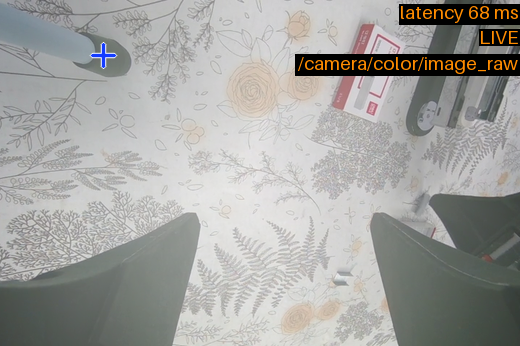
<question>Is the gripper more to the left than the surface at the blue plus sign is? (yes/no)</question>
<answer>No</answer>
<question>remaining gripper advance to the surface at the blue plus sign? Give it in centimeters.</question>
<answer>6.3 centimeters</answer>
